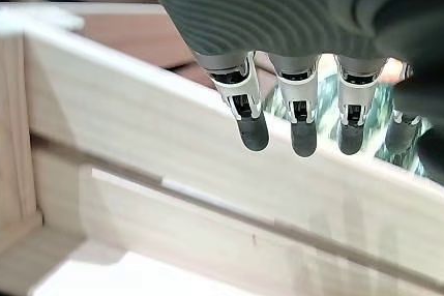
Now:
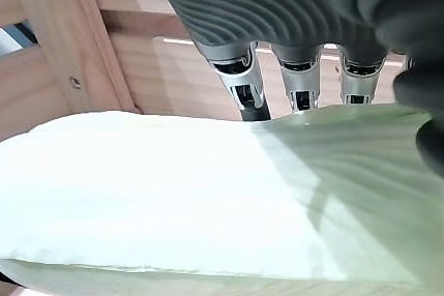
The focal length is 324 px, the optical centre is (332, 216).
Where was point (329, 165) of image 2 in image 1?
moved
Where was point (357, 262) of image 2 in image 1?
out of view
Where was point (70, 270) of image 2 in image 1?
out of view
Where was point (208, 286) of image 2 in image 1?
out of view
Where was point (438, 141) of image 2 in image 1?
on the gripper
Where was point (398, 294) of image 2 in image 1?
out of view
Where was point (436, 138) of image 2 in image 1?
on the gripper
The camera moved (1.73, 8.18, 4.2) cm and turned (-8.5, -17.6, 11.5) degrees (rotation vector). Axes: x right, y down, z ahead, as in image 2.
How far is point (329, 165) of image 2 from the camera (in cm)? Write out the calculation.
Same point in image 1: it moved, so can't triangulate
Estimated depth ~ 11.1 cm
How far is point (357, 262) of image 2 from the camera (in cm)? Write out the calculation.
Same point in image 1: out of view, so can't triangulate
Estimated depth ~ 10.1 cm
